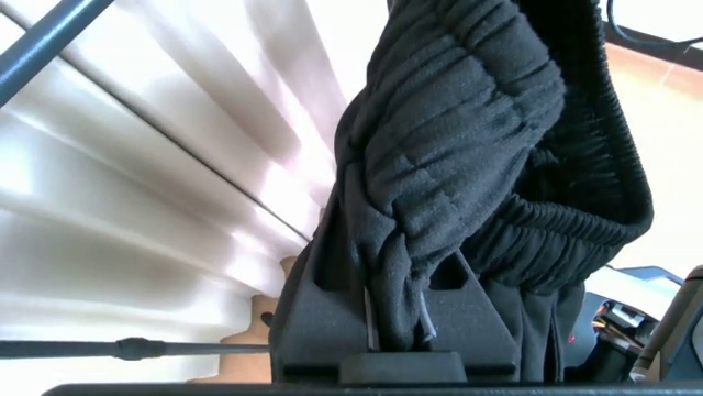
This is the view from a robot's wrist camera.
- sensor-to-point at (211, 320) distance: 118.7 centimeters
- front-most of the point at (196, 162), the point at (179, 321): The point at (196, 162)
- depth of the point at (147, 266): 88.7 centimeters
